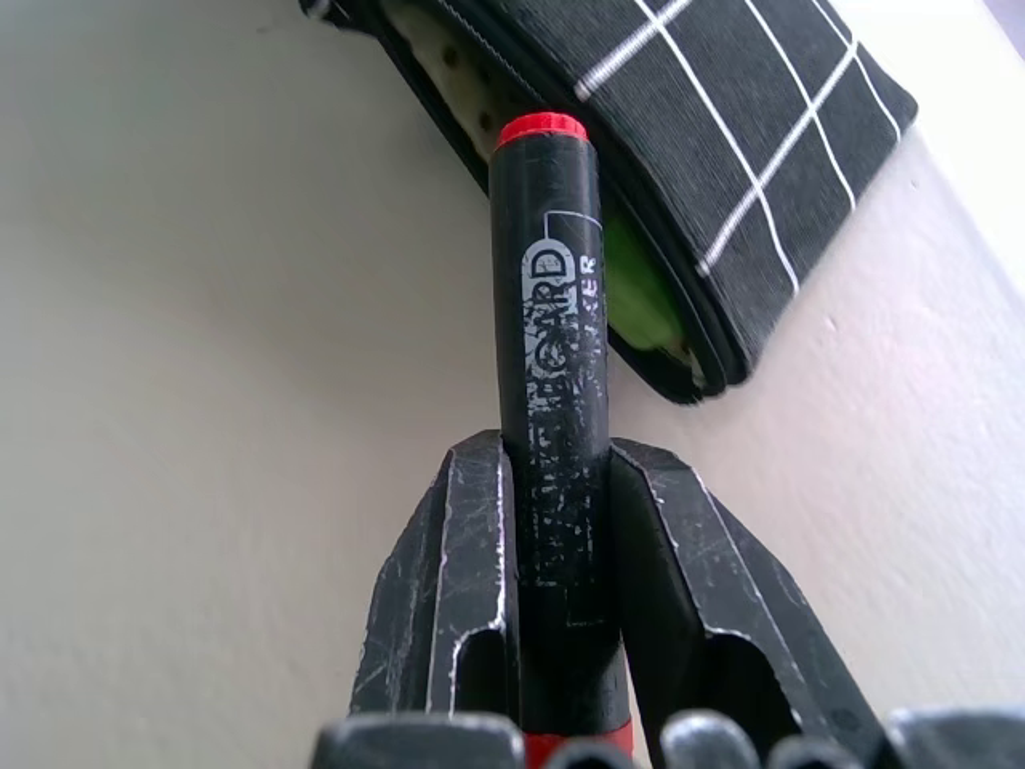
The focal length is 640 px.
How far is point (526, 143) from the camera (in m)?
0.096
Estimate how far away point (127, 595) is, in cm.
12.5
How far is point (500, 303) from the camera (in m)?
0.096
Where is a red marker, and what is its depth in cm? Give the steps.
Pixel: (551, 367)
Opposite edges: (543, 112), (570, 732)
Span in pixels = sqrt((570 - 543)^2 + (732 - 112)^2) = 621 px
True span: about 8.8 cm
Distance = focal length * true span / span in pixels = 640 * 8.8 / 621 = 9.1 cm
